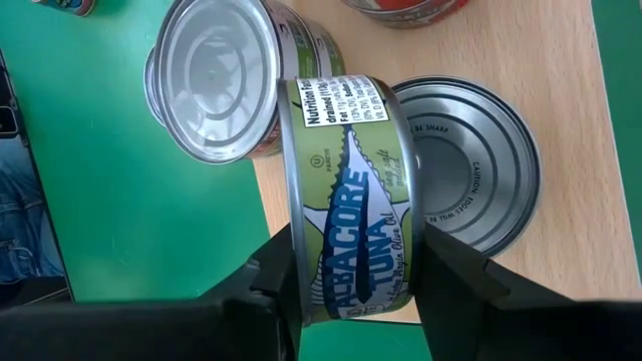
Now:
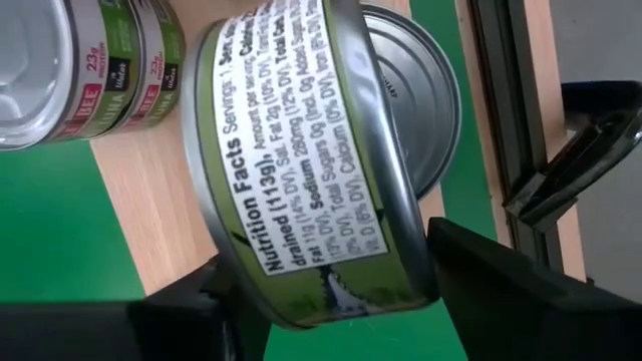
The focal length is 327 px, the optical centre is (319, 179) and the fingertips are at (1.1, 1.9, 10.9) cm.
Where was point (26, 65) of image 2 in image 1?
[239, 97]
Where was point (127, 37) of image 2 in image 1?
[311, 71]
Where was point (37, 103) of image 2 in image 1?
[243, 128]
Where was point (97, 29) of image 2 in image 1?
[294, 67]
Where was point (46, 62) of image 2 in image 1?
[255, 94]
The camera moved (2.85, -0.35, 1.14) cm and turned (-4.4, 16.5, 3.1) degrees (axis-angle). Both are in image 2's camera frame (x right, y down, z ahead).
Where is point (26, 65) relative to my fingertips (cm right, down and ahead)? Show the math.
In image 1: (239, 97)
Lens distortion: small
With the camera's turn undone = (239, 97) rotated by (4.4, -16.5, -3.1) degrees = (119, 65)
Disparity in x = 119 - 26 = 93 px
Pixels from centre = 119 - 319 = -200 px
Depth = (focal length · move right - pixels from centre · move ahead) / disparity = (327 · 2.85 - (-200) · 1.14) / 93 = (931.95 - (-228)) / 93 = 1159.95 / 93 = 12.5 cm
Right of the camera = (x - centre x) · depth / focal length = (26 - 319) · 12.5 / 327 = -11.2 cm
Down from the camera = (y - centre y) · depth / focal length = (65 - 179) · 12.5 / 327 = -4.4 cm
Offset = (right, down, depth) - fingertips = (-11.2, -4.4, 12.5) - (1.1, 1.9, 10.9) = (-12.3, -6.3, 1.6) cm
Would closing now pinch that exact spot? no
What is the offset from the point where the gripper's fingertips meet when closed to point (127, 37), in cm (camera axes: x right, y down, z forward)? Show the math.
In image 1: (311, 71)
Lens distortion: small
With the camera's turn undone = (311, 71) rotated by (4.4, -16.5, -3.1) degrees = (204, 39)
Disparity in x = 204 - 127 = 77 px
Pixels from centre = 204 - 319 = -115 px
Depth = (focal length · move right - pixels from centre · move ahead) / disparity = (327 · 2.85 - (-115) · 1.14) / 77 = (931.95 - (-131.1)) / 77 = 1063.05 / 77 = 13.8 cm
Right of the camera = (x - centre x) · depth / focal length = (127 - 319) · 13.8 / 327 = -8.1 cm
Down from the camera = (y - centre y) · depth / focal length = (37 - 179) · 13.8 / 327 = -6.0 cm
Offset = (right, down, depth) - fingertips = (-8.1, -6.0, 13.8) - (1.1, 1.9, 10.9) = (-9.2, -7.9, 2.9) cm
Would closing now pinch that exact spot? no
